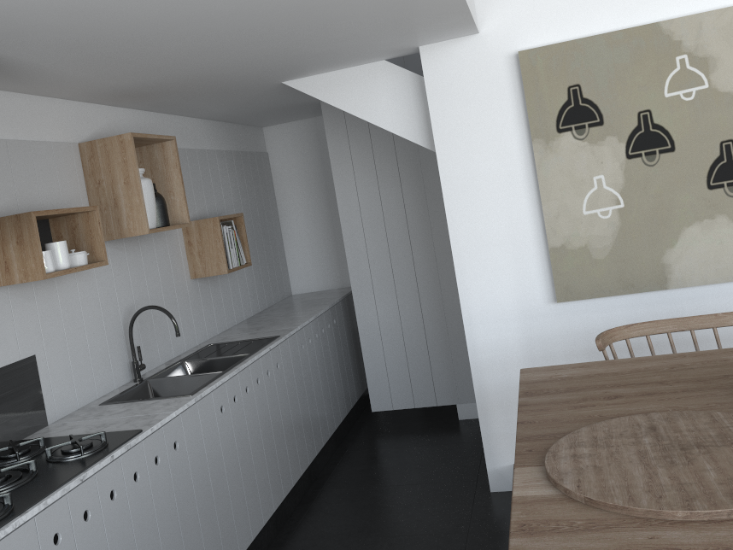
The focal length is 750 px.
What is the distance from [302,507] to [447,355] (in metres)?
1.53

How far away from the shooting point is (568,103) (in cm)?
356

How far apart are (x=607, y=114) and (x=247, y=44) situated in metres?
1.70

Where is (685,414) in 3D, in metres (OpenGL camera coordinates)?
(0.82, -0.36, -2.02)

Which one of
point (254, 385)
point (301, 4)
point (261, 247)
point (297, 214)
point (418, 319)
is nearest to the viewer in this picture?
point (301, 4)

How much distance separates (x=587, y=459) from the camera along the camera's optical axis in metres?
1.83

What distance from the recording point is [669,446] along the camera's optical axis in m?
1.83

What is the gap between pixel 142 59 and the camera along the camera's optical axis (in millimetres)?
2933

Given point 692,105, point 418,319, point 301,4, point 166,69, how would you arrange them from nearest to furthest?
point 301,4, point 166,69, point 692,105, point 418,319

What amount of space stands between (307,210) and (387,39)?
2822 millimetres

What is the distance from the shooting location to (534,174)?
3698 mm

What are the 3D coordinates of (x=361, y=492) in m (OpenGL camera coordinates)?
(-0.02, -1.19, -4.22)

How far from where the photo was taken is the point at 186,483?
2998 mm

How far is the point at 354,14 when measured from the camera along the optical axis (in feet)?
9.24

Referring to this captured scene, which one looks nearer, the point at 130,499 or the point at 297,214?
the point at 130,499

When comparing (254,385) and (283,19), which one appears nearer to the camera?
(283,19)

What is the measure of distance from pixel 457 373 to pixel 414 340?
36cm

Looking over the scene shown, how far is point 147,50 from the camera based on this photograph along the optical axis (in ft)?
9.21

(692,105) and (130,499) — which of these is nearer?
(130,499)

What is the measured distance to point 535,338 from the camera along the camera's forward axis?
381 cm

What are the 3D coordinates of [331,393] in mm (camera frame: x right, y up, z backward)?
(-233, -776, -5013)

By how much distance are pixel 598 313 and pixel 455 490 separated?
3.90 ft

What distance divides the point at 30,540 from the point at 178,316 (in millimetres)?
2243
